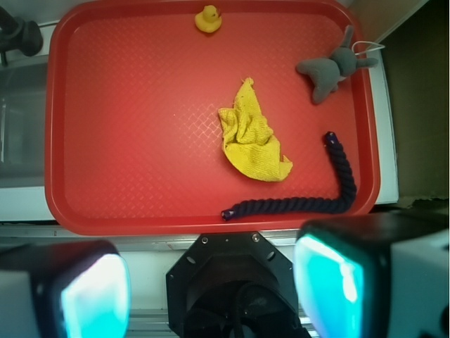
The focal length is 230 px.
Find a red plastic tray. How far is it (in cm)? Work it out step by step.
Pixel: (140, 212)
Opposite edges: (46, 117), (372, 117)
Apparent span = 372 - 46 = 326 px
Actual span: about 40.4 cm
Distance from the camera = focal length * actual span / apparent span = 230 * 40.4 / 326 = 28.5 cm
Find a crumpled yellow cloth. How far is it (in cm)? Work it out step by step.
Pixel: (252, 140)
Opposite edges: (222, 149), (269, 127)
Apparent span = sqrt((269 - 222)^2 + (149 - 127)^2) = 52 px
Actual span: about 5.9 cm
Distance from the camera = focal length * actual span / apparent span = 230 * 5.9 / 52 = 26.1 cm
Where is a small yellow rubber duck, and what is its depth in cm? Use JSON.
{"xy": [207, 19], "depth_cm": 28.6}
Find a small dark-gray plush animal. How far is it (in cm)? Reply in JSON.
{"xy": [326, 70], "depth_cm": 27.2}
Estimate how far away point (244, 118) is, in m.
0.269
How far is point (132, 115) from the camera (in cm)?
28.8
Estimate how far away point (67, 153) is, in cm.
28.3
